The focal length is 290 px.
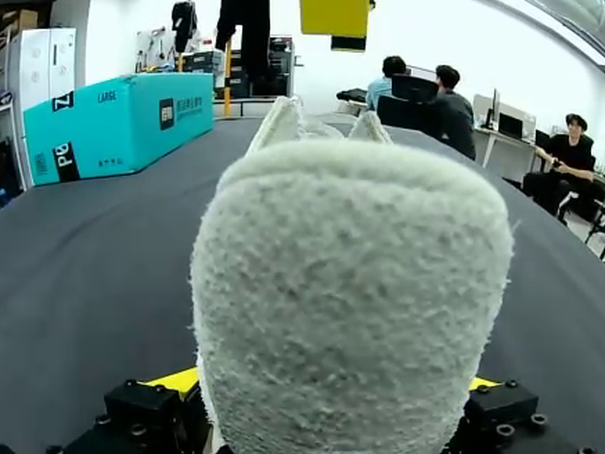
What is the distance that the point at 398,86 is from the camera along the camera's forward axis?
60.39 inches

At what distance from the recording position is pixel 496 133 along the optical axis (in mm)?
2523

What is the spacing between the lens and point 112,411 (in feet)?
0.181

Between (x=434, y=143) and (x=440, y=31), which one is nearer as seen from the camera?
(x=434, y=143)

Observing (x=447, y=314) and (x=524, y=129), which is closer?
(x=447, y=314)

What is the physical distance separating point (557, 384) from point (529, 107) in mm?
4146

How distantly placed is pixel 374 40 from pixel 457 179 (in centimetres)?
335.8

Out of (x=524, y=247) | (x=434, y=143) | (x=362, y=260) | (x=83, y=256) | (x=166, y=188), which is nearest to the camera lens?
(x=362, y=260)

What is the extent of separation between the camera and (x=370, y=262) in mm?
41

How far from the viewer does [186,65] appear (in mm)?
2388

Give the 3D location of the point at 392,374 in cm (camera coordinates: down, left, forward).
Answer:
(2.5, -1.5, 4.4)

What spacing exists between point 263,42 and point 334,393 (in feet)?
7.763

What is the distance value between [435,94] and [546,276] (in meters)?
1.650

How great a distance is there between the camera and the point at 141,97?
1.238 feet

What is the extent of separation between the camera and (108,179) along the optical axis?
1.261ft

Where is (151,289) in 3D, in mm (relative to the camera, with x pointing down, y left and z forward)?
(39, 102, 175)

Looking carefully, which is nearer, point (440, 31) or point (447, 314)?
point (447, 314)

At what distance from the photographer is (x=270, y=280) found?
44 mm

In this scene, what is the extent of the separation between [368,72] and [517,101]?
1962 mm

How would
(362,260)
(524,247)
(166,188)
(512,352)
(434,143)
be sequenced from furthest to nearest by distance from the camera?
(434,143), (166,188), (524,247), (512,352), (362,260)

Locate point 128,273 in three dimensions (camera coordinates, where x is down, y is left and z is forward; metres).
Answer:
(0.031, 0.131, 0.189)

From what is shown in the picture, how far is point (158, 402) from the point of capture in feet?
0.195

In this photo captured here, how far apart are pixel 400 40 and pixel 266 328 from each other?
11.331ft
